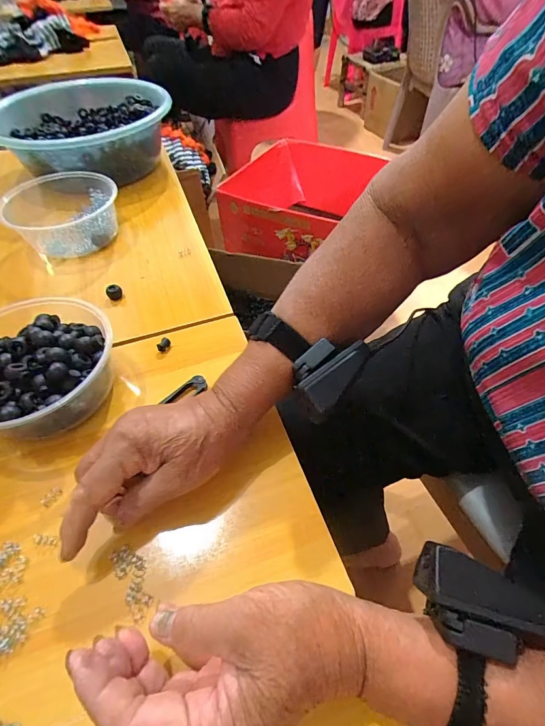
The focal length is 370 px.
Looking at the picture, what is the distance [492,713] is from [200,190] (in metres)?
1.22

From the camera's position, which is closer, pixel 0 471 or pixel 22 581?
pixel 22 581

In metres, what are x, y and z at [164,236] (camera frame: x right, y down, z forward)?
(-0.150, -0.176, 0.542)

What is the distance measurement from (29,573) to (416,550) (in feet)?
2.19

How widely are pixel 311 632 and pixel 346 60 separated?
2712 millimetres

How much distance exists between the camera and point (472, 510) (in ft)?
1.27

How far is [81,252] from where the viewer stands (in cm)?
51.0

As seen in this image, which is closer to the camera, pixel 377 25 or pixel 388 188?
pixel 388 188

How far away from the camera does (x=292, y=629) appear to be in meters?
0.17

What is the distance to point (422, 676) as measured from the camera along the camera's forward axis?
170mm

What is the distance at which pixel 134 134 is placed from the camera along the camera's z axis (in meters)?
0.57

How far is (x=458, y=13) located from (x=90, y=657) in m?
1.89

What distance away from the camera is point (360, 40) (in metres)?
2.11

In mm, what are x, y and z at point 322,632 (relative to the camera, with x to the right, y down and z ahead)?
(25, 134, 173)

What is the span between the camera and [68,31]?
115.0 cm

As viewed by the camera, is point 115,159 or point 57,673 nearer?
point 57,673

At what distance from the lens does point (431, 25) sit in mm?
1398

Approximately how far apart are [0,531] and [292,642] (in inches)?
9.52

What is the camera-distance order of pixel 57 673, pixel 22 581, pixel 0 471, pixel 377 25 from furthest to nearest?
1. pixel 377 25
2. pixel 0 471
3. pixel 22 581
4. pixel 57 673

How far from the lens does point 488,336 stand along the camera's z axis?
236mm

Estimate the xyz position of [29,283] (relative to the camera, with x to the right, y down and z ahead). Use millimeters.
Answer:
(-300, -97, 481)

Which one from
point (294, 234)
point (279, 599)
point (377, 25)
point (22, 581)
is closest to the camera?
point (279, 599)

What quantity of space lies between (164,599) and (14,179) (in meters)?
0.70
